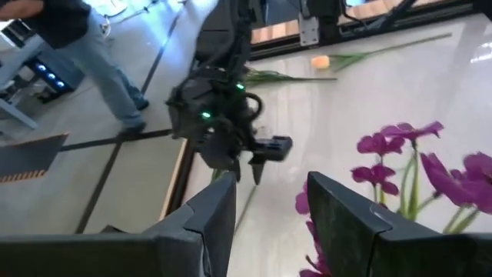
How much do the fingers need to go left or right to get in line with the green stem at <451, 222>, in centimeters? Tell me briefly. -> 29.9 cm right, approximately.
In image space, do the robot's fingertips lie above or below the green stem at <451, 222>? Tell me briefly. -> In the 2D image, the robot's fingertips are above the green stem at <451, 222>.
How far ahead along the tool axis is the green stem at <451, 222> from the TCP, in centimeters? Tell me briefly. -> It's 21.5 cm.
